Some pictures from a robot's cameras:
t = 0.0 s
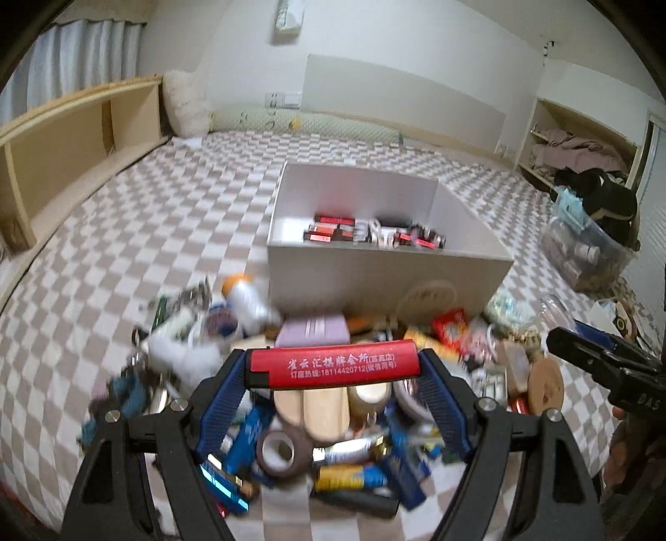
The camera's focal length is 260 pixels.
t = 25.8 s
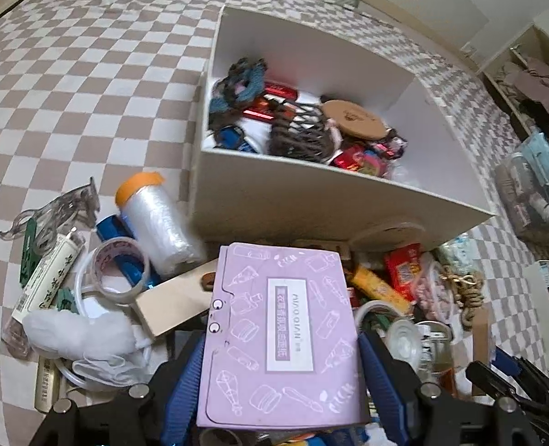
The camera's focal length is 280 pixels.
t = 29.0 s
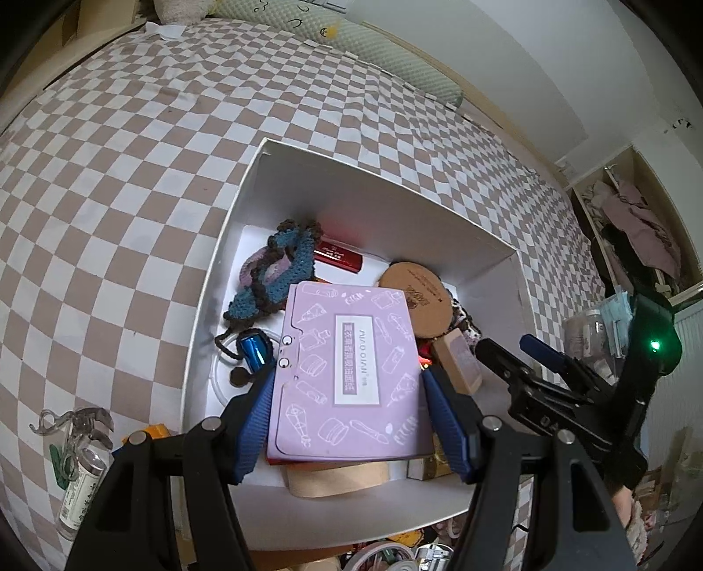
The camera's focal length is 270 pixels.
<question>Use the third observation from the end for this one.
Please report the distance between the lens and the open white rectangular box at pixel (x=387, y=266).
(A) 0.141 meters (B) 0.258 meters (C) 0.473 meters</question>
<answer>B</answer>
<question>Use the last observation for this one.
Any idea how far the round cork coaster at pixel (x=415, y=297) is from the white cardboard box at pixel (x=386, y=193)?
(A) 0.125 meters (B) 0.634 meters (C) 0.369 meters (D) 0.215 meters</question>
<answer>A</answer>
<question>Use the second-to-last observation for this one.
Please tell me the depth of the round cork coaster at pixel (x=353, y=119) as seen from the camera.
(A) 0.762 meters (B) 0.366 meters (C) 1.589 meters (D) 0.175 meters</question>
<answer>B</answer>
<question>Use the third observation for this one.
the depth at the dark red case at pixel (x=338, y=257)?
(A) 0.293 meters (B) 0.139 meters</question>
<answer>A</answer>
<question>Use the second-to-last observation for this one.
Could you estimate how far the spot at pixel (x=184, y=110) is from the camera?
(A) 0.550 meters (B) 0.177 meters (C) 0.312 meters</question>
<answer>C</answer>
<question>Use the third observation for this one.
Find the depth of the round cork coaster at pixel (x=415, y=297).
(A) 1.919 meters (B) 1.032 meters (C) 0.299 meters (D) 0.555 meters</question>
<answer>C</answer>
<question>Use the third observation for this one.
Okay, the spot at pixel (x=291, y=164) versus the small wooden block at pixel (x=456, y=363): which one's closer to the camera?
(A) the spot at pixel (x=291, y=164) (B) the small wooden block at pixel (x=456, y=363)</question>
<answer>A</answer>
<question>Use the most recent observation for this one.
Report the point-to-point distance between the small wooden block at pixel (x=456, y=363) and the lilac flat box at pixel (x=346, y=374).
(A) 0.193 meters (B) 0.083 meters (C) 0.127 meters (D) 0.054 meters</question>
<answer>A</answer>
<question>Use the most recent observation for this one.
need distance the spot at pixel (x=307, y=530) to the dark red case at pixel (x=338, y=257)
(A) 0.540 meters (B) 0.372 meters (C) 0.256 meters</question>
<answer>C</answer>
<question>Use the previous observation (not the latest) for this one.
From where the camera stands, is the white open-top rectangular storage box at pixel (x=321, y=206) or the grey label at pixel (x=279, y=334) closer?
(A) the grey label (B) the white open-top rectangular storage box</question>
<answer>A</answer>
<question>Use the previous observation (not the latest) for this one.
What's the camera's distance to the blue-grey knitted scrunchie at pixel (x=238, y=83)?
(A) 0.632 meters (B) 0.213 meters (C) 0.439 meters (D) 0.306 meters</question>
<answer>D</answer>
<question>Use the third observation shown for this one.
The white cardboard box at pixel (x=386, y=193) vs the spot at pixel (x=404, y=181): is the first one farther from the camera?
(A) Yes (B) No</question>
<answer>B</answer>
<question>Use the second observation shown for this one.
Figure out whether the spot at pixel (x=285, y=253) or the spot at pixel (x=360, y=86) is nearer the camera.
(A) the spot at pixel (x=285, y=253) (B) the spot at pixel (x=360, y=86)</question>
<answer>A</answer>
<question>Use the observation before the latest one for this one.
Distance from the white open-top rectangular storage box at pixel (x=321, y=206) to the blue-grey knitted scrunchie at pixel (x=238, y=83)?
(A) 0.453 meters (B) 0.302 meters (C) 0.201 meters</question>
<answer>C</answer>
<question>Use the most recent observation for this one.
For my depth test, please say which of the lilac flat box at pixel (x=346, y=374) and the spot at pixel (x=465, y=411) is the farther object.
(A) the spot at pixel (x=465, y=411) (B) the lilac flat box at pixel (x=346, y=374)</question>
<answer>B</answer>
